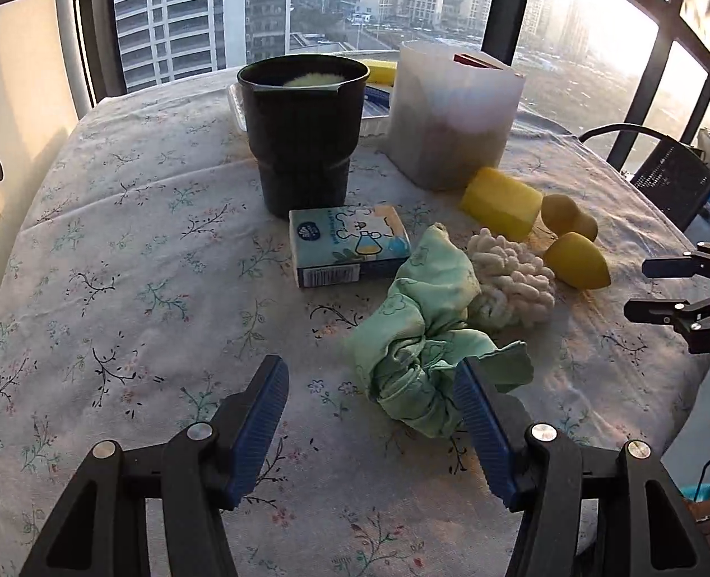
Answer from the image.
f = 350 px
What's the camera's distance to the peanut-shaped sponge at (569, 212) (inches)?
around 9.6 in
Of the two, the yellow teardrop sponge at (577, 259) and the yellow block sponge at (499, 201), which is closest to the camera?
the yellow teardrop sponge
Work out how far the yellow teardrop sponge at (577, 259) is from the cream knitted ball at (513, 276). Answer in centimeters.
around 7.5 cm
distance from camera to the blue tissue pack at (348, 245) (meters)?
around 0.214 m
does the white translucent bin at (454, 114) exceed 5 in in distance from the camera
yep
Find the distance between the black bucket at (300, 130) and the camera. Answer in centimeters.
around 18.8 cm
